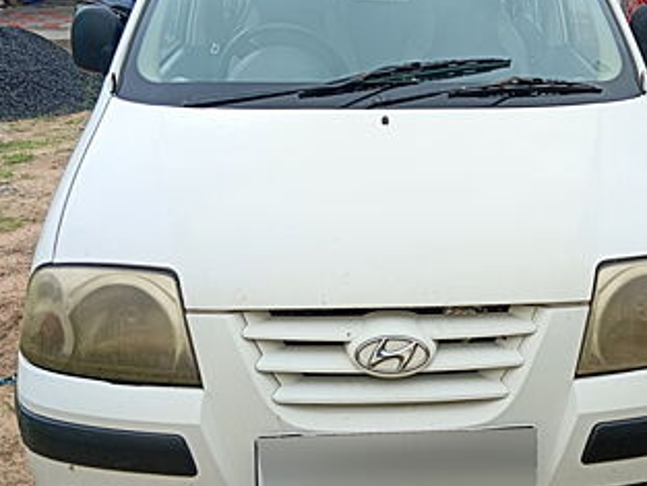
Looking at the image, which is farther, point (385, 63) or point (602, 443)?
point (385, 63)

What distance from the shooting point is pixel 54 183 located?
7.16m

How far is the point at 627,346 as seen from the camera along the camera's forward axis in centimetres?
226

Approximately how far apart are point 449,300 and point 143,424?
26.9 inches

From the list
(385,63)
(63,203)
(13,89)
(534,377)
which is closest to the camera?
(534,377)

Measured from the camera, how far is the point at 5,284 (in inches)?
205

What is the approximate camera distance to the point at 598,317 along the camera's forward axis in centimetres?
224

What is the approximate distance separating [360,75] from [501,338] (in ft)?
3.54

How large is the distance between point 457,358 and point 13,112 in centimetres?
829

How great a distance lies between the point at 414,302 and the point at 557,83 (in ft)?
3.45

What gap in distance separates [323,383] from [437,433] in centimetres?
26

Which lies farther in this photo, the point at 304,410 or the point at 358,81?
the point at 358,81

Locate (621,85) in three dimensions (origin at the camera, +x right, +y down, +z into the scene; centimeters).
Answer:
(85, -45, 298)

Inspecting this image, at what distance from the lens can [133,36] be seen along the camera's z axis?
10.8ft

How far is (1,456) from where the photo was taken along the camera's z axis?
3551 mm

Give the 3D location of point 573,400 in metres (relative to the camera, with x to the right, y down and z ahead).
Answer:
(0.53, 0.33, 2.20)

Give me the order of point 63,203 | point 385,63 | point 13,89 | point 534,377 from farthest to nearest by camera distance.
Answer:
point 13,89 → point 385,63 → point 63,203 → point 534,377

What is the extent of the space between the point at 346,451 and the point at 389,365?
20cm

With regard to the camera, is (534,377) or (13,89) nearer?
(534,377)

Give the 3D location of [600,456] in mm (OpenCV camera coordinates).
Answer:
(588, 453, 2219)

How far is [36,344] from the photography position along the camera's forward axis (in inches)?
95.9

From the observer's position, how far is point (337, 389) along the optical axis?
2205 mm

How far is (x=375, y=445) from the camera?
2.18 meters
